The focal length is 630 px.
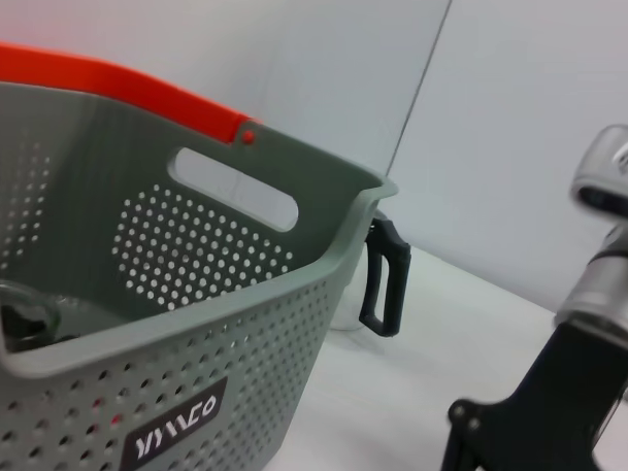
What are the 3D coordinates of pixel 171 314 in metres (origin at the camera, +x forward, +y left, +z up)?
(0.211, 0.048, -0.027)

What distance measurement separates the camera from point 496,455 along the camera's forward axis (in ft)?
1.01

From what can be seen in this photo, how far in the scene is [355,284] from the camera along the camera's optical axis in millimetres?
731

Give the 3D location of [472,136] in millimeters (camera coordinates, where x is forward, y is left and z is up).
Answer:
(936, -234, 146)

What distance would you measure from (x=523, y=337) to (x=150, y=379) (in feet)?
2.07

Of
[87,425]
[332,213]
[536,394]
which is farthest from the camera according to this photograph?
[332,213]

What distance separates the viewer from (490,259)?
0.95 metres

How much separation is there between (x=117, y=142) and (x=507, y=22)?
0.64 m

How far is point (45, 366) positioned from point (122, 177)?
0.32 m

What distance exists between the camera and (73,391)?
0.19m

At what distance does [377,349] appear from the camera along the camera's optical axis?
0.60 meters

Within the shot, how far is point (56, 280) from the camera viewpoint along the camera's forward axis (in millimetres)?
482

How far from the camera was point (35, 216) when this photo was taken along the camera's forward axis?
0.45m

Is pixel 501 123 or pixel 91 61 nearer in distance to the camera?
pixel 91 61

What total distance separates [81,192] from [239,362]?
0.25m

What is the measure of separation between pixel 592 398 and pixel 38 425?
261 millimetres

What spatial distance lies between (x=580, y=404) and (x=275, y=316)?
0.529ft

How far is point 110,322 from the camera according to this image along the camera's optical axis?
48.4cm

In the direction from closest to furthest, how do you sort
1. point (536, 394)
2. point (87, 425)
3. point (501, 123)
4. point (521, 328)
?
1. point (87, 425)
2. point (536, 394)
3. point (521, 328)
4. point (501, 123)

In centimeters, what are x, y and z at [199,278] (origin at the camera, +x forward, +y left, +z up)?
(45.6, 8.3, -3.2)

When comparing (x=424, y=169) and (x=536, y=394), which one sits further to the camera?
(x=424, y=169)

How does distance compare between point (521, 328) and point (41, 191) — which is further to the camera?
point (521, 328)

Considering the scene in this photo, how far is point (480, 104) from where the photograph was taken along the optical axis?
92.4 cm
